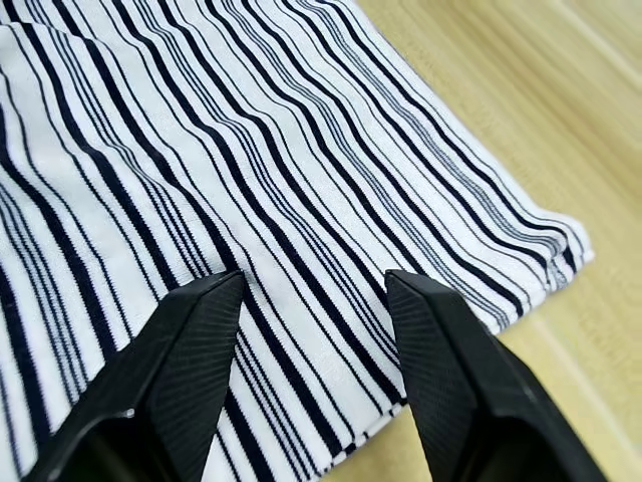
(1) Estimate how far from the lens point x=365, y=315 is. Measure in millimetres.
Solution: 105
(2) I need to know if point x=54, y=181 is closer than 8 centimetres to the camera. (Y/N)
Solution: N
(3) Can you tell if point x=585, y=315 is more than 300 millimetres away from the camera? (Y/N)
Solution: N
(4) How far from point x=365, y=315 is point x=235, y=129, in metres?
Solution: 0.098
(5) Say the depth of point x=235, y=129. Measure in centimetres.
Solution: 13.5
